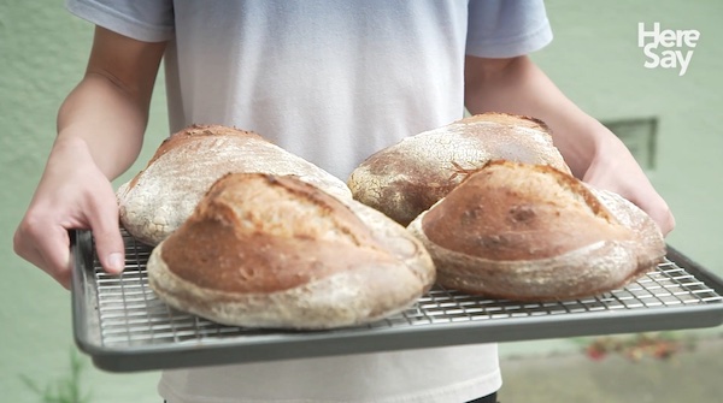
Operator: What is the length of the round sourdough loaf located at (287, 258) at its widest or tallest, whichever is longer?
Robot: 0.8 ft.
